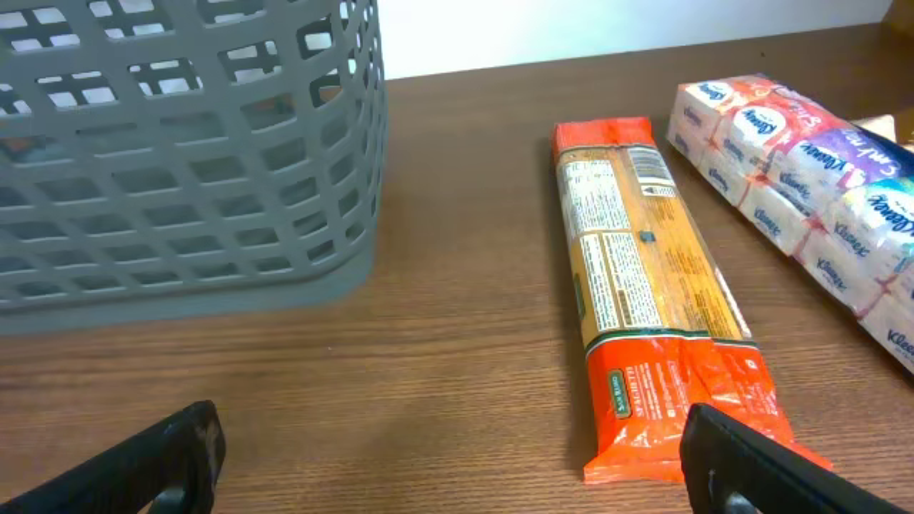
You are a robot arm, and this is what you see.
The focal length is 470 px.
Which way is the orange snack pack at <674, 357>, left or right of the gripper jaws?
It's right for the orange snack pack at <674, 357>.
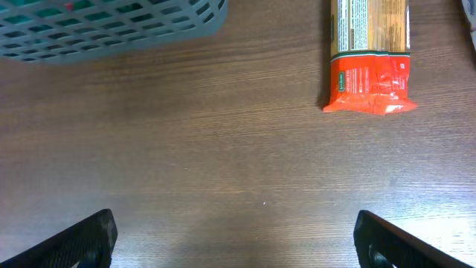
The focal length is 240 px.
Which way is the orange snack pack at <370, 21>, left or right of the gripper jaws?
It's right for the orange snack pack at <370, 21>.
